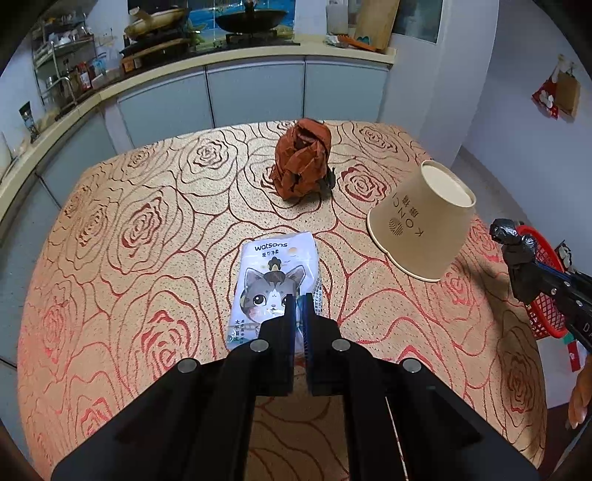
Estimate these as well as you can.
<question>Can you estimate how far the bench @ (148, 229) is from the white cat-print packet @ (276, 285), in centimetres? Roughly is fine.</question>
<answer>It's about 17 cm.</answer>
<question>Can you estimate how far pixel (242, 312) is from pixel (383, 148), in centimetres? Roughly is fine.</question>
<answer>It's about 31 cm.</answer>
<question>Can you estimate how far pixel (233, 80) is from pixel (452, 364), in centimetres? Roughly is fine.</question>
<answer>It's about 92 cm.</answer>
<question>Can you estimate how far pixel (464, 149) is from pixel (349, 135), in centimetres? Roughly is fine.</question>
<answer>It's about 221 cm.</answer>
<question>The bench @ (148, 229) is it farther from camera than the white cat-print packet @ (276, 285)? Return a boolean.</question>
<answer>True</answer>
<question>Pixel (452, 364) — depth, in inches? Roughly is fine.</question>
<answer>It's 5 in away.</answer>
